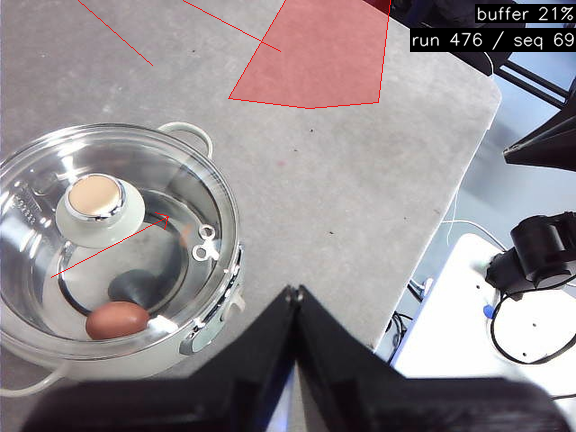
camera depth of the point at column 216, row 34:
73.6 centimetres
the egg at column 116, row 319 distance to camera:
40.5 centimetres
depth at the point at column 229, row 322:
49.9 centimetres
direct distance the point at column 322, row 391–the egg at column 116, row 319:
37.8 centimetres
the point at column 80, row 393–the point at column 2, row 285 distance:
38.1 centimetres
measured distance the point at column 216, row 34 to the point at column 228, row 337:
53.5 centimetres
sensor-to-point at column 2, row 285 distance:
35.8 centimetres
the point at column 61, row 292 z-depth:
45.6 centimetres
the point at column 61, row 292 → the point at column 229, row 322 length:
18.9 centimetres
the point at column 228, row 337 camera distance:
49.1 centimetres
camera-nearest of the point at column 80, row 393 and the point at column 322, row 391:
The point at column 80, row 393
